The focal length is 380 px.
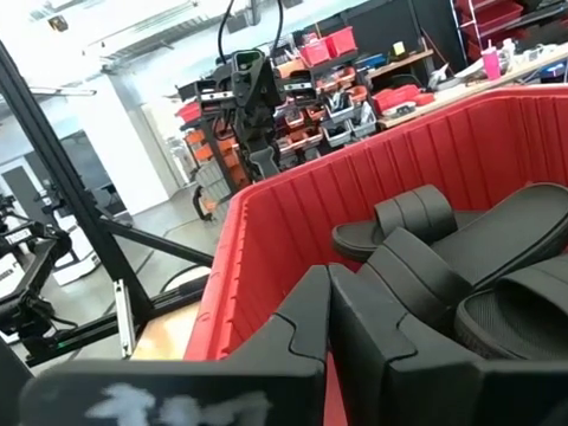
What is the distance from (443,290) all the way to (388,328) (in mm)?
286

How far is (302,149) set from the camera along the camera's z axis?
2361mm

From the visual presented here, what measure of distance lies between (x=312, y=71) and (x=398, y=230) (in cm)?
203.4

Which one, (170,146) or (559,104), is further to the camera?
(170,146)

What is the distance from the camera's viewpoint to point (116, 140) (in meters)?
5.58

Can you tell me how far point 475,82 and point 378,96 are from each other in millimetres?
588

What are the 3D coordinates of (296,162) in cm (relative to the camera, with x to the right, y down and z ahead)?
(7.9, -31.3, 240.2)

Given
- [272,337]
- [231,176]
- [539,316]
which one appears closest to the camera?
[272,337]

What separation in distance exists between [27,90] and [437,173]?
714 millimetres

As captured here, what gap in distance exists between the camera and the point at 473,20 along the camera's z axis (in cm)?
442.9

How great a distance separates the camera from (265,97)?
1.808ft

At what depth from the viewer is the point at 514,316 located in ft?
0.96

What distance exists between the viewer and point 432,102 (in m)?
2.29

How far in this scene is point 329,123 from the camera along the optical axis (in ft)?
7.50

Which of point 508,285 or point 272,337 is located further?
point 508,285

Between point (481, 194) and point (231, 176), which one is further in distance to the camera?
point (231, 176)

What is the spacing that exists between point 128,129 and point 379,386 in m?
6.05

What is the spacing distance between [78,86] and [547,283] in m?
6.09

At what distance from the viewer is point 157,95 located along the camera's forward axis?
5407 millimetres

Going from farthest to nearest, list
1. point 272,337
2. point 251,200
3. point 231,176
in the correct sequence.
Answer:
point 231,176, point 251,200, point 272,337

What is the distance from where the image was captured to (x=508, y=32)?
443.2 cm

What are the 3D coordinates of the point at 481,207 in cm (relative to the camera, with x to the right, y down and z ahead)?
(31.6, -0.8, 60.9)

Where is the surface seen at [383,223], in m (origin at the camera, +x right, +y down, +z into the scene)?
(0.112, 0.011, 0.428)
